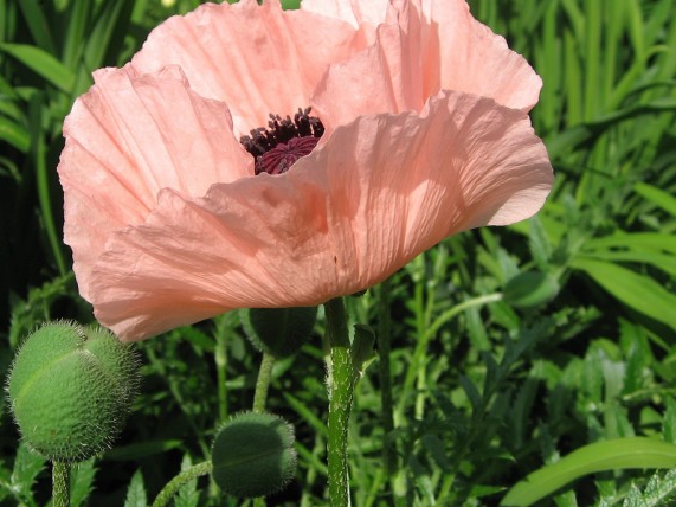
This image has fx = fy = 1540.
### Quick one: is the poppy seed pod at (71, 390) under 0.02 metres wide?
no

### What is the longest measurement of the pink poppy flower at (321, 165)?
0.115 metres

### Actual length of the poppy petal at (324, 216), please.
0.107 metres

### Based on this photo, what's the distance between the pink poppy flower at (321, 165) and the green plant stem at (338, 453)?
0.071 metres

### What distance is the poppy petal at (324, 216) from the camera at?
0.342 metres

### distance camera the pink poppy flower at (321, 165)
0.331 metres

